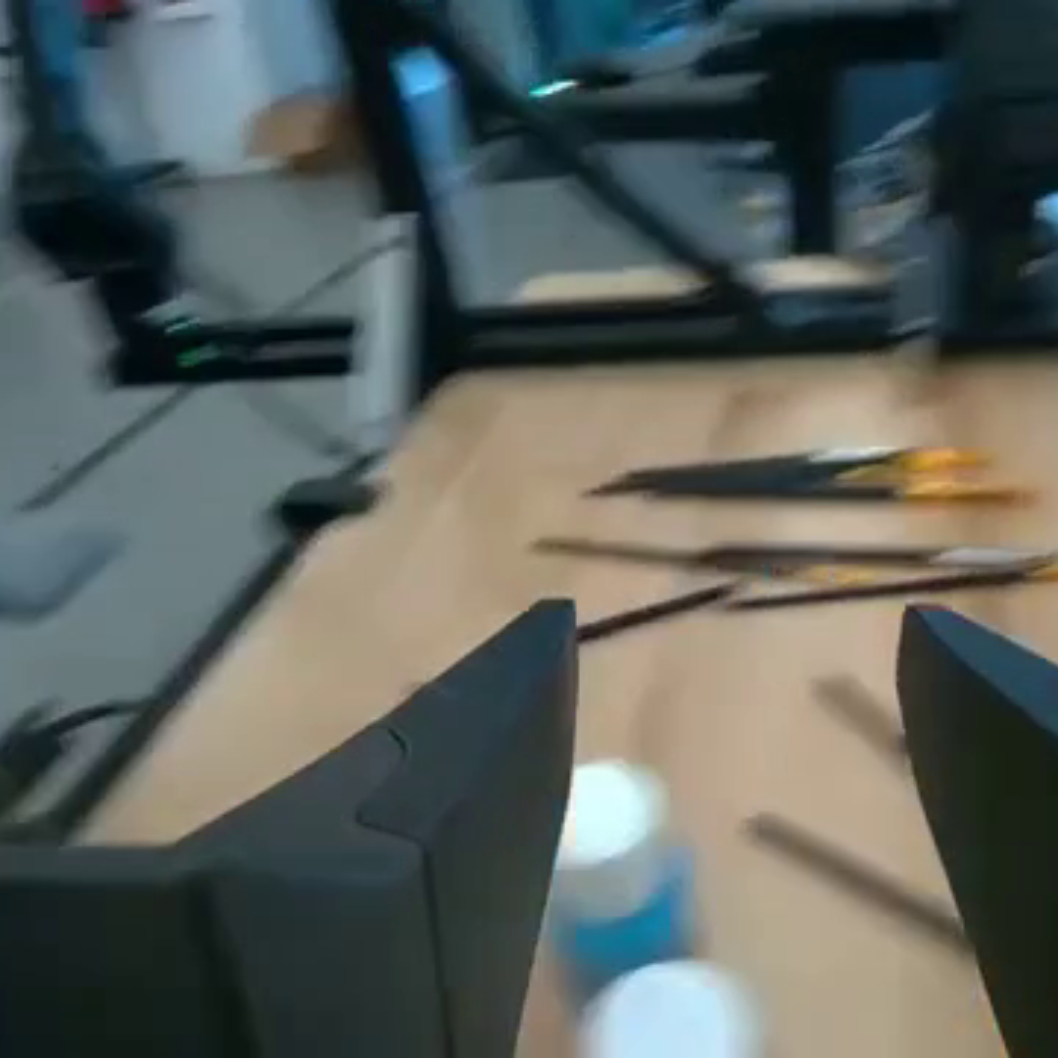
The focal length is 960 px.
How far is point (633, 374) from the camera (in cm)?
61.3
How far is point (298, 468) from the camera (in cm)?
57.0
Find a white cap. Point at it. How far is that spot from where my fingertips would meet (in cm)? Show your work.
Where the fingertips would meet: pixel (756, 695), depth ≈ 10.9 cm
White cap: pixel (674, 1012), depth ≈ 16.0 cm
Ahead = object depth − fingertip depth = 16.0 − 10.9 = 5.1 cm
Right of the fingertips ≈ -0.9 cm
Down from the fingertips ≈ 6.2 cm
Distance = √(ahead² + right² + down²) = √(5.1² + (-0.9)² + 6.2²) = 8.1 cm
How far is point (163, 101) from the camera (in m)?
4.619
